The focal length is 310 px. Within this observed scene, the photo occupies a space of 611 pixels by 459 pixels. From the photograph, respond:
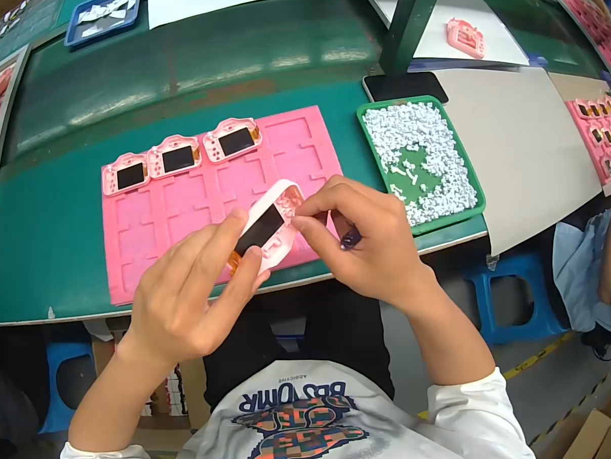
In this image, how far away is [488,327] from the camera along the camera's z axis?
1.048 metres

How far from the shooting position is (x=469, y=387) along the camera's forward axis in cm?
30.7

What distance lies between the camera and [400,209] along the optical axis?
0.776ft

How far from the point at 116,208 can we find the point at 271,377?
38.3 cm

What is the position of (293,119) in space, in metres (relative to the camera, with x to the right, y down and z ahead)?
(-0.016, -0.170, 0.466)

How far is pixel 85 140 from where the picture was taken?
0.449 m

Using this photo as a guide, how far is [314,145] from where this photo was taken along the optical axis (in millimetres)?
456

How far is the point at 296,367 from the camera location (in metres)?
0.509

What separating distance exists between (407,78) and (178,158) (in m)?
0.427

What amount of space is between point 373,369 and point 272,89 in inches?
21.36

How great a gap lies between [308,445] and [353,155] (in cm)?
39.1

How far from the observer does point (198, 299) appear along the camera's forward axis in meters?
0.200

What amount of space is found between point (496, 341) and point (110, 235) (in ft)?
4.495

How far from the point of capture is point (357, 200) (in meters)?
0.227

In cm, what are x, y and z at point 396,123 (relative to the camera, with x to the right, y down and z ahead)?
(14.9, -16.6, 46.5)

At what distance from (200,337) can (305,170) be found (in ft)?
0.987

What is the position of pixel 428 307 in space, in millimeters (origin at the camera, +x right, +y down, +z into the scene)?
(118, 72, 272)

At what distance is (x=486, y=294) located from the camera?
1062 mm
